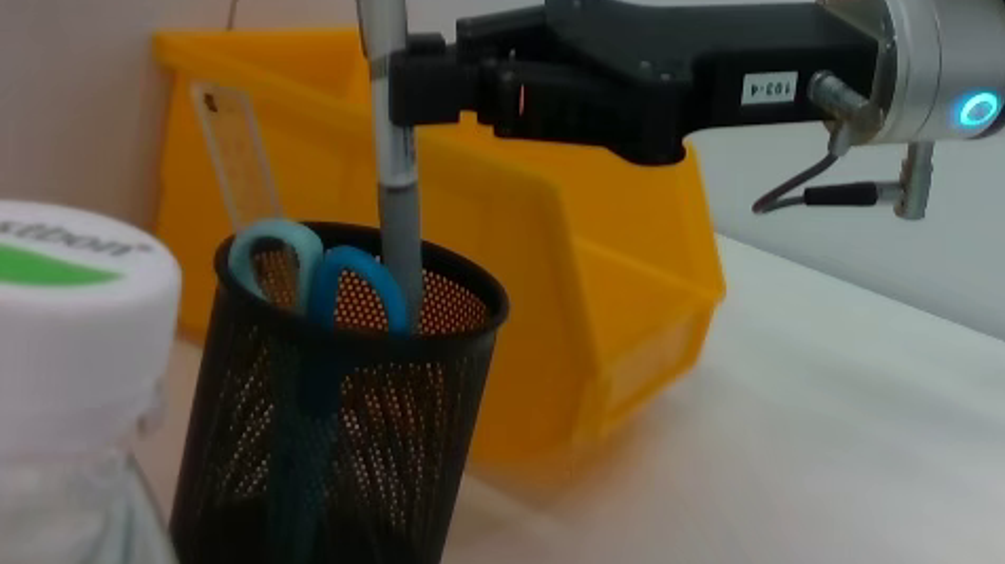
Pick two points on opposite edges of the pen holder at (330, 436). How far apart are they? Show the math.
Physical span ≈ 7.6 cm
Edge pixels: (188, 429), (461, 475)
Apparent span = √((461 - 188)² + (475 - 429)²) = 277 px
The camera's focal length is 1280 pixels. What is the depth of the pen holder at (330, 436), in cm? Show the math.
Depth = focal length × physical span / apparent span = 1280 × 7.6 / 277 = 35.1 cm
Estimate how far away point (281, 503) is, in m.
0.345
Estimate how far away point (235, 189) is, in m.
0.510
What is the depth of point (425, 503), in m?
0.366
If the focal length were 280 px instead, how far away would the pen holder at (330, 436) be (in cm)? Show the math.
Depth = focal length × physical span / apparent span = 280 × 7.6 / 277 = 7.7 cm
